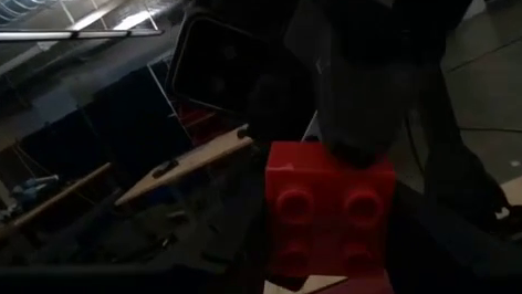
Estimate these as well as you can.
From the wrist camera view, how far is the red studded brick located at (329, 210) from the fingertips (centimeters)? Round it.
2 cm.
